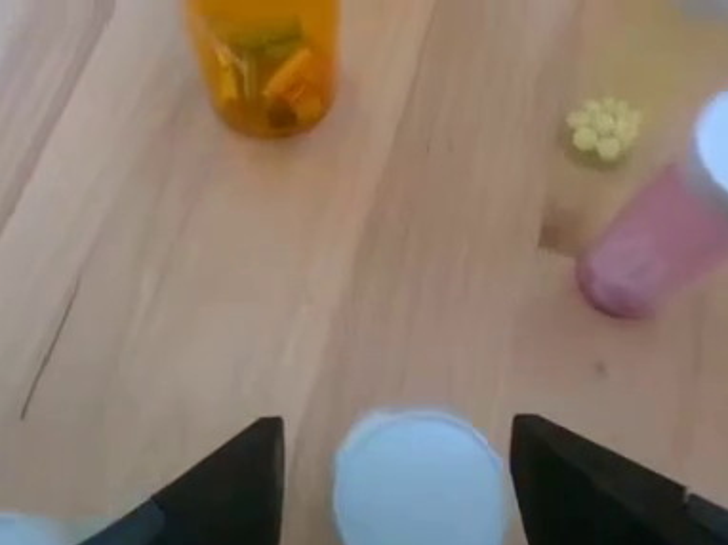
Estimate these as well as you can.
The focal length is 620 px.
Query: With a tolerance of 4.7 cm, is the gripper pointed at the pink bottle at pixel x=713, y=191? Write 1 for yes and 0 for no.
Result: 0
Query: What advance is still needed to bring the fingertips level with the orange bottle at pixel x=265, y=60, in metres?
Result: about 0.064 m
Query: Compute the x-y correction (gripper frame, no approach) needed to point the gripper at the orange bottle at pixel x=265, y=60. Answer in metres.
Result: 0.030 m to the left, then 0.067 m up
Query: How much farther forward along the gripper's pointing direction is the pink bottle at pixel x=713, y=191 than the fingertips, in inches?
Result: about 0.6 in
